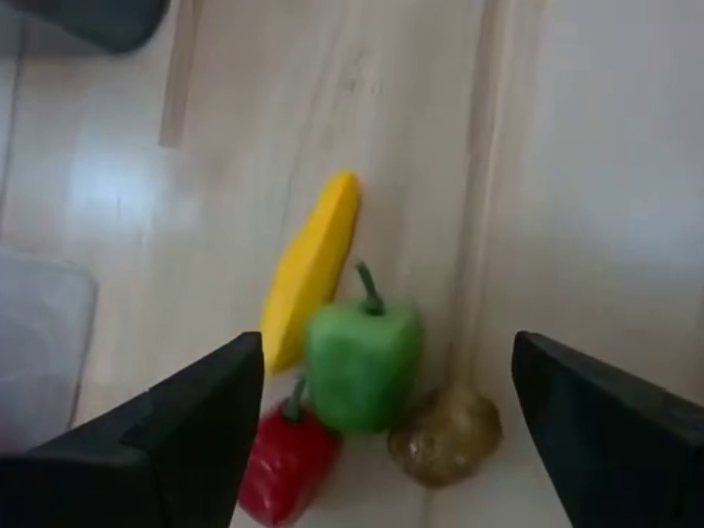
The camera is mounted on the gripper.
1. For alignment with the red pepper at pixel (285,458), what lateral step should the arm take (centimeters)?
I'd say 2.7 cm to the left.
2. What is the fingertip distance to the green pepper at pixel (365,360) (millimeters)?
roughly 8 mm
